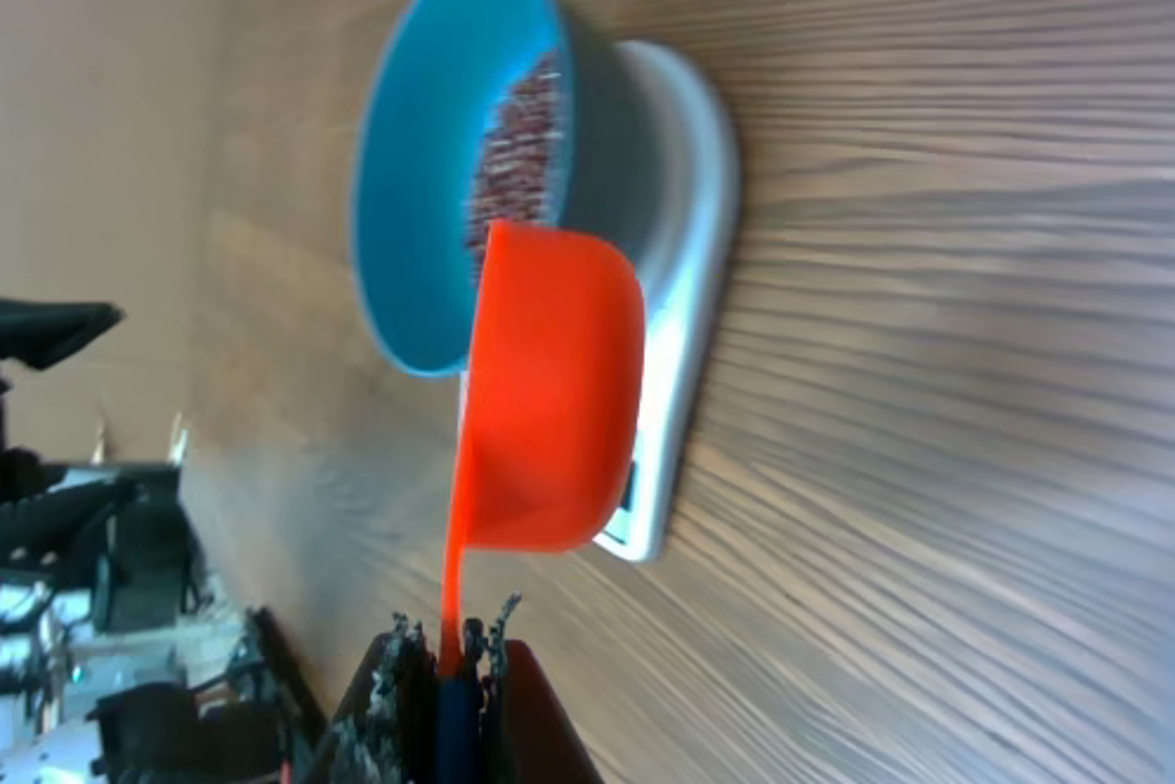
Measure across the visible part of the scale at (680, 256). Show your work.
Physical span ≈ 20.9 cm
Opposite edges: (659, 550), (681, 57)
Span in the image = √((681 - 659)² + (550 - 57)²) = 493 px
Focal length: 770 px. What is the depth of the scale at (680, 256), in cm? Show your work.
Depth = focal length · physical span / span in the image = 770 · 20.9 / 493 = 32.6 cm
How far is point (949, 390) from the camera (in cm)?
24.3
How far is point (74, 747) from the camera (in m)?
0.563
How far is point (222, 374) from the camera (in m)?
0.951
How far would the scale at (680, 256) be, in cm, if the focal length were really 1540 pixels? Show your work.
Depth = focal length · physical span / span in the image = 1540 · 20.9 / 493 = 65.3 cm
